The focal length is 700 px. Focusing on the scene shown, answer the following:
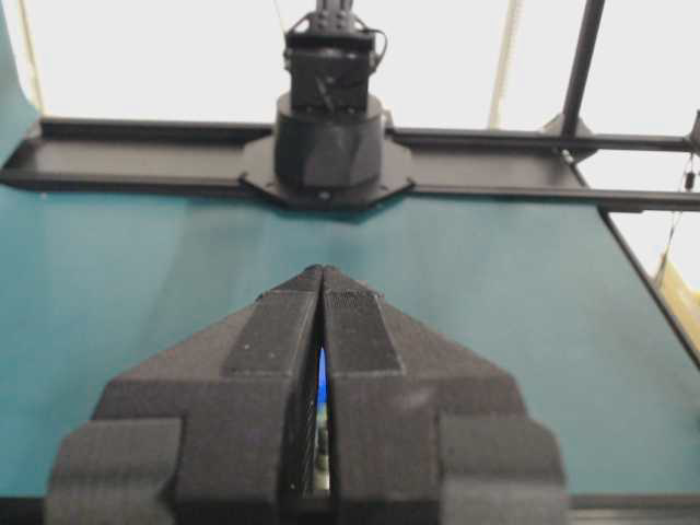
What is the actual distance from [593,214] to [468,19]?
0.86m

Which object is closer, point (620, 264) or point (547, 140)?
point (620, 264)

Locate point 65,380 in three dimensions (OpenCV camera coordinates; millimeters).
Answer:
(-221, 99, 563)

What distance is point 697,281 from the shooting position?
1590mm

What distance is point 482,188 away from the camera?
89.0 cm

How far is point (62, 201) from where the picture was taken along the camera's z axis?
86.4cm

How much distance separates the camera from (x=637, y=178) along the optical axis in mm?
1605

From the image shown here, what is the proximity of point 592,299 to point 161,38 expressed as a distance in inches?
47.16

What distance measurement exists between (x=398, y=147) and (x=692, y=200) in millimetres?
385

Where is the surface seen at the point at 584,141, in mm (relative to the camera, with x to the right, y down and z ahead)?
(367, -173, 1032)

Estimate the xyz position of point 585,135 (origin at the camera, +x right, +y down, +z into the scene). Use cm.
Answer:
(37.1, -18.4, 103.7)

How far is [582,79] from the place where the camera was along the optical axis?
986mm

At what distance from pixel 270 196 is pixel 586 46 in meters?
0.49

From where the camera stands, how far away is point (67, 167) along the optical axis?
3.072ft

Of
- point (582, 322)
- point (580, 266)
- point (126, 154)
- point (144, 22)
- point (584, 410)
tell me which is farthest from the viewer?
point (144, 22)

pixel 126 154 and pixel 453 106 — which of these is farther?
pixel 453 106

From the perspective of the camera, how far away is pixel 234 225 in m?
0.81

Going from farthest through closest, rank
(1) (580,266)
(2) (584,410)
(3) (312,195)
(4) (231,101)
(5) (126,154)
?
(4) (231,101) → (5) (126,154) → (3) (312,195) → (1) (580,266) → (2) (584,410)

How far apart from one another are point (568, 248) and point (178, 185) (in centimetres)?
47.4

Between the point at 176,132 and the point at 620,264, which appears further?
the point at 176,132

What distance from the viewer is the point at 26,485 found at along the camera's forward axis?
46.7 cm

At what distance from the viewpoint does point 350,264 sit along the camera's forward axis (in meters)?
0.73

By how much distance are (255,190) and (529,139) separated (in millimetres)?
439
